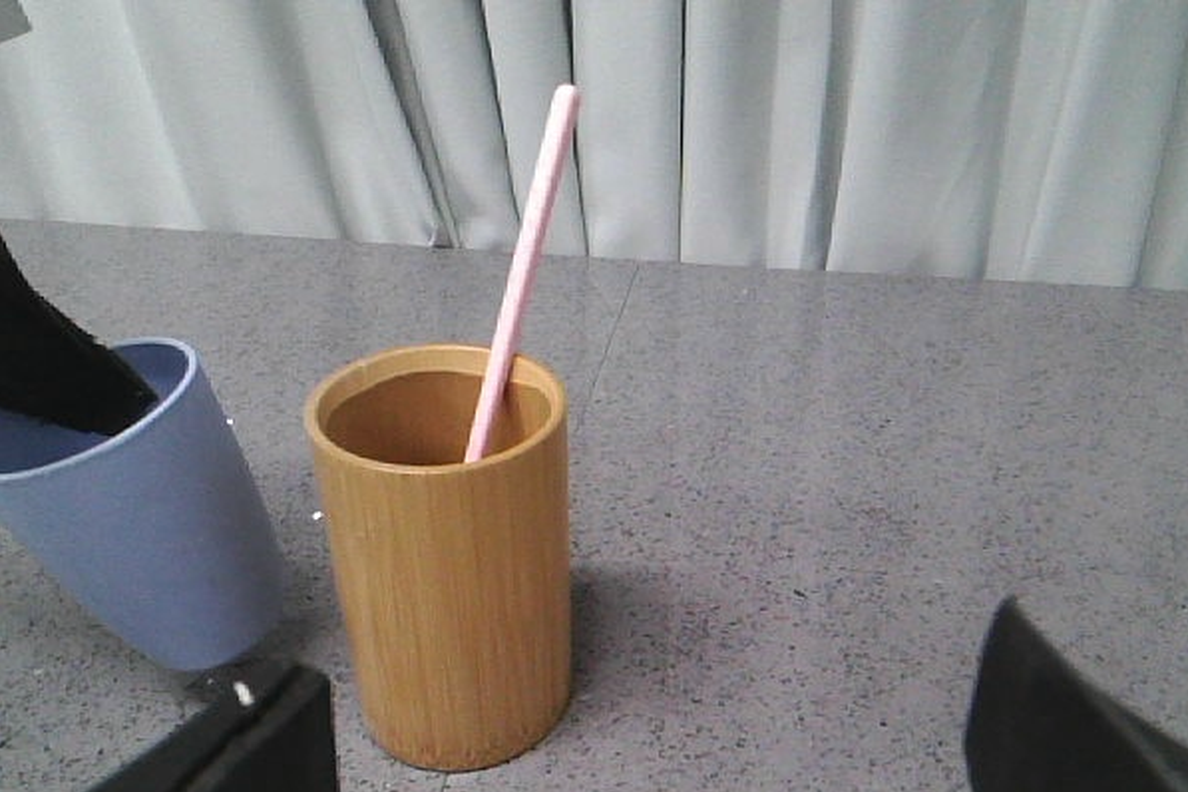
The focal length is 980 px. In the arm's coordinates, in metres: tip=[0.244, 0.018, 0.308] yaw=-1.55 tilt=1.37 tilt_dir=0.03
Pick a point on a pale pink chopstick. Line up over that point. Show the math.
Pale pink chopstick: pixel (556, 148)
Where the gripper would land: below the image
Error right in the image ≈ -0.027 m
Error up in the image ≈ 0.242 m
Image right, in the arm's axes = (cos(yaw), sin(yaw)) = (cos(-1.55), sin(-1.55)) = (0.021, -1.000)
Image up, in the arm's axes = (-sin(yaw), cos(yaw)) = (1.000, 0.021)
Move = error right × image right + error up × image up = -0.027 × (0.021, -1.000) + 0.242 × (1.000, 0.021) = (0.241, 0.032) m
New position = tip + move = (0.244, 0.018) + (0.241, 0.032) = (0.485, 0.050) m
Distance to move = √(0.241² + 0.032²) = 0.243 m
Already lined up (within 0.02 m)? 0.243 ≥ 0.02, so no
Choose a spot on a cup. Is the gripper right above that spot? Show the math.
Cup: pixel (448, 548)
Where the gripper would land: below the image
Error right in the image ≈ -0.061 m
Error up in the image ≈ 0.154 m
Image right, in the arm's axes = (cos(yaw), sin(yaw)) = (cos(-1.55), sin(-1.55)) = (0.021, -1.000)
Image up, in the arm's axes = (-sin(yaw), cos(yaw)) = (1.000, 0.021)
Move = error right × image right + error up × image up = -0.061 × (0.021, -1.000) + 0.154 × (1.000, 0.021) = (0.153, 0.064) m
New position = tip + move = (0.244, 0.018) + (0.153, 0.064) = (0.397, 0.082) m
Distance to move = √(0.153² + 0.064²) = 0.166 m
Lined up (within 0.02 m)? 0.166 ≥ 0.02, so no
